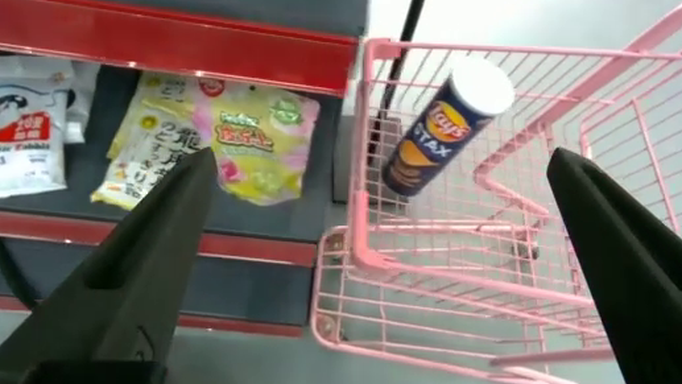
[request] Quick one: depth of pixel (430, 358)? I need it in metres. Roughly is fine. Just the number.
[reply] 1.08
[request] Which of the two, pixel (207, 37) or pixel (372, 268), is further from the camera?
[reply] pixel (372, 268)
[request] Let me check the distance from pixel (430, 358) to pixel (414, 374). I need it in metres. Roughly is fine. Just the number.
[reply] 0.06
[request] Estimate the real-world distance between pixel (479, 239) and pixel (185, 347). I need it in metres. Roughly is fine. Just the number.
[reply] 0.82
